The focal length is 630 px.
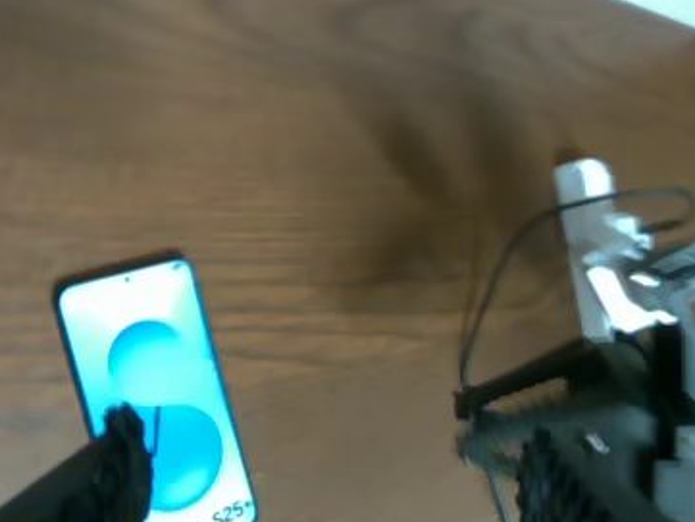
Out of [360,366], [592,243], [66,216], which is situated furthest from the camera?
[592,243]

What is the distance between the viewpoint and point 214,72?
0.385 m

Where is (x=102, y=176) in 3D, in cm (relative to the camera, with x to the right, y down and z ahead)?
(-13.2, -4.6, 33.5)

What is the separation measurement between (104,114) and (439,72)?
0.286 m

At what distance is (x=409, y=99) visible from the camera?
1.610 feet

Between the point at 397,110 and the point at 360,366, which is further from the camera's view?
the point at 397,110

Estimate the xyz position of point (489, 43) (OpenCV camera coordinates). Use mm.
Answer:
(130, -199, 568)

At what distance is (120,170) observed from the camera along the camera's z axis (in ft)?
1.119

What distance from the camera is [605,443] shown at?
274mm

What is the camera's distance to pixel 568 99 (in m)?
0.638

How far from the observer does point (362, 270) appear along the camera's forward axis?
17.33 inches

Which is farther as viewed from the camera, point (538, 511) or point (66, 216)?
point (66, 216)

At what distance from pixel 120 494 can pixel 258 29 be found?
370 millimetres

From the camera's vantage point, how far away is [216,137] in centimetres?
38.1

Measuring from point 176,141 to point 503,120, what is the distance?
32.0 cm

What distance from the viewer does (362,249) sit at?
443 millimetres

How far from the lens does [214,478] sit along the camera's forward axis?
0.344m

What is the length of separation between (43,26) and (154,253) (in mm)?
134

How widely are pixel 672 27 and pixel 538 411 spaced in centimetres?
73.5

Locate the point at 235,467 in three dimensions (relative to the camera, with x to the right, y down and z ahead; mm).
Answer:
(-63, 115, 353)

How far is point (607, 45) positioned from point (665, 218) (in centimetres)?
21.3

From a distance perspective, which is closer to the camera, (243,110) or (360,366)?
(243,110)

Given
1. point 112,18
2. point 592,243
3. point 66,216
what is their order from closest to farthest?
1. point 66,216
2. point 112,18
3. point 592,243
